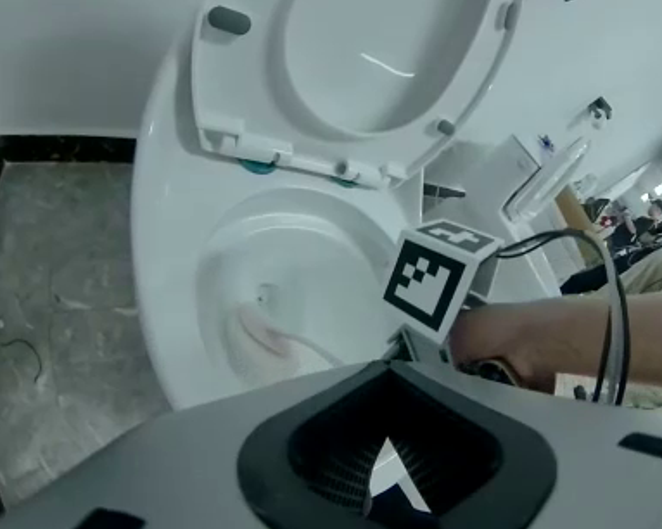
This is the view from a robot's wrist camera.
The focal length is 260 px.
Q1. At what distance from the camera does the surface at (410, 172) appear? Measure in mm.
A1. I'd estimate 399 mm.

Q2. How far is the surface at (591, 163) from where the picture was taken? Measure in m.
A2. About 1.439 m from the camera.

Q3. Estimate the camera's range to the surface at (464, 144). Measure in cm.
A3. 97.5 cm or so.

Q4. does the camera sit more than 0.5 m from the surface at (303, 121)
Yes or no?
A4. no

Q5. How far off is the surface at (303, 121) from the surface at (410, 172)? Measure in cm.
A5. Straight line: 20.4 cm.

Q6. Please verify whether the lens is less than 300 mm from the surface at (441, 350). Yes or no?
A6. yes

